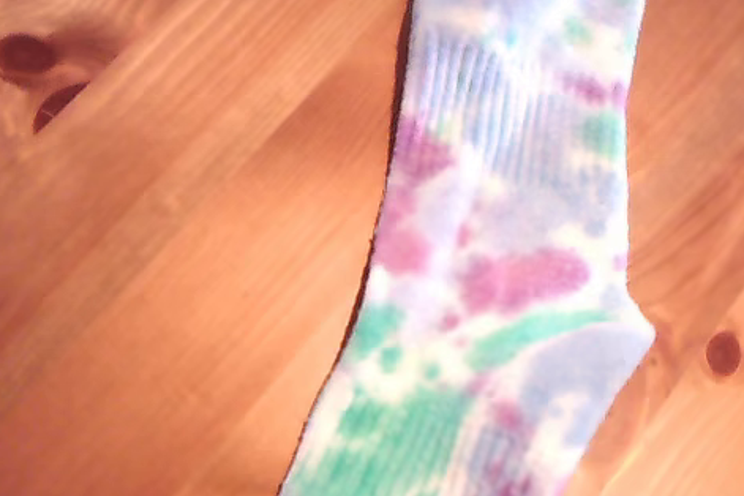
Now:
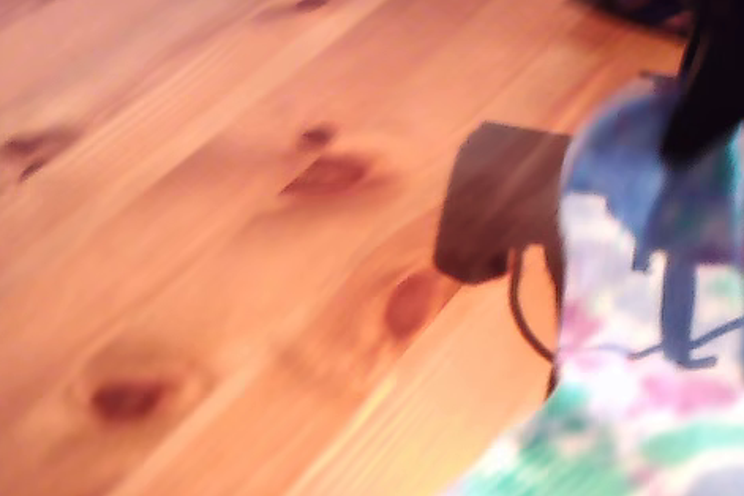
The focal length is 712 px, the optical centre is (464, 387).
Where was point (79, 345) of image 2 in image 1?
[175, 455]
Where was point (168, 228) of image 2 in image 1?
[276, 252]
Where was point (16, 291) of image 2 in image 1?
[65, 354]
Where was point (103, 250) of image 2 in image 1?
[185, 286]
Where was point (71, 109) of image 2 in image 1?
out of view
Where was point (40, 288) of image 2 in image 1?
[101, 350]
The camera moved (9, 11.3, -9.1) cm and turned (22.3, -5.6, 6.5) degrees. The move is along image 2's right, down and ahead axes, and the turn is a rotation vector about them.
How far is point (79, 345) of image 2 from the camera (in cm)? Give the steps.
Same point in image 1: (175, 455)
Lens distortion: small
Without the rotation = (175, 455) rotated by (-22.3, 5.6, -6.5) degrees = (249, 786)
Parallax in y = 786 - 345 = 441 px
Pixels from centre = 786 - 387 = 399 px
Depth = (focal length · move down - pixels from centre · move ahead) / parallax = (712 · 11.3 - 399 · (-9.1)) / 441 = (8045.6 - (-3630.9)) / 441 = 11676.5 / 441 = 26.5 cm
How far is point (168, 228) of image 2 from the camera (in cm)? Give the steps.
Same point in image 1: (276, 252)
Lens distortion: small
Without the rotation = (276, 252) rotated by (-22.3, 5.6, -6.5) degrees = (350, 550)
Parallax in y = 550 - 228 = 322 px
Pixels from centre = 550 - 387 = 163 px
Depth = (focal length · move down - pixels from centre · move ahead) / parallax = (712 · 11.3 - 163 · (-9.1)) / 322 = (8045.6 - (-1483.3)) / 322 = 9528.9 / 322 = 29.6 cm
